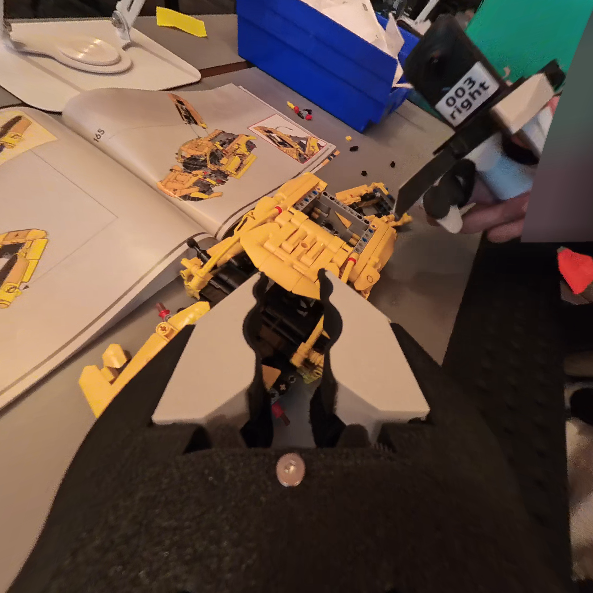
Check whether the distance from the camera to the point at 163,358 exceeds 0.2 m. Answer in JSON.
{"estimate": false}
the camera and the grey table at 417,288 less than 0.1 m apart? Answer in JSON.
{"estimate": false}
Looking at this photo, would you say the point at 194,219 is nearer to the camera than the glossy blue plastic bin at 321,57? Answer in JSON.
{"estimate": true}
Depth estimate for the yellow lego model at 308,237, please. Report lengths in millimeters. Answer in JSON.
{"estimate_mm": 171}
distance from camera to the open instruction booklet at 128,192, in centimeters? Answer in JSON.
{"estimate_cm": 20.0}
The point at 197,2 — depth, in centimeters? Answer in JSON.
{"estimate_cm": 217.1}
